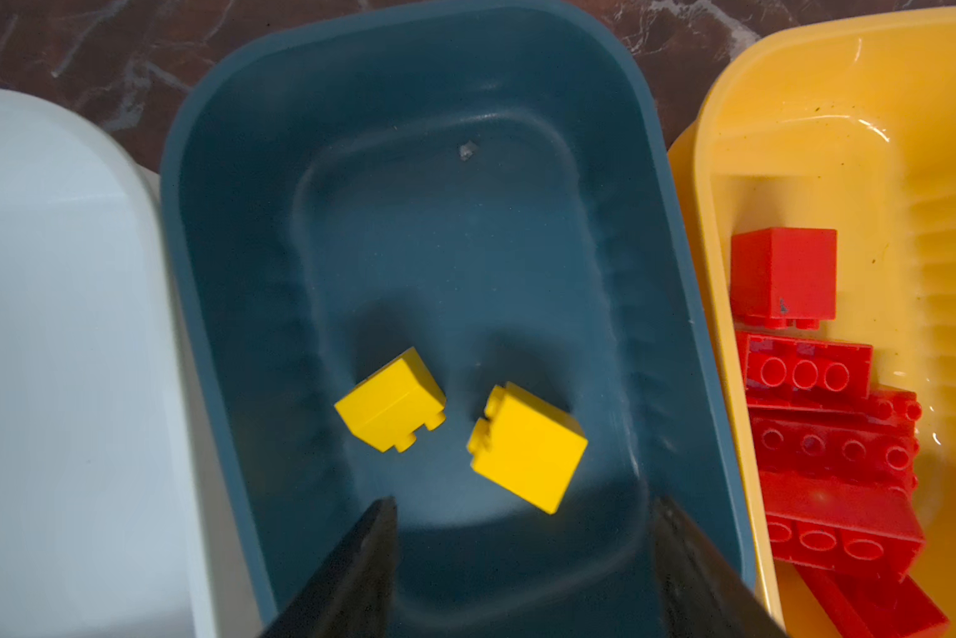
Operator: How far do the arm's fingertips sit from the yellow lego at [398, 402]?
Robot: 0.091 metres.
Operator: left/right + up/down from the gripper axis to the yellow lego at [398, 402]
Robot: 0.049 metres to the left and 0.028 metres down.
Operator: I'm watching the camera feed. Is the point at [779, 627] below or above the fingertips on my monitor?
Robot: Below.
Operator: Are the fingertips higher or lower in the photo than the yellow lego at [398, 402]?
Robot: Lower.
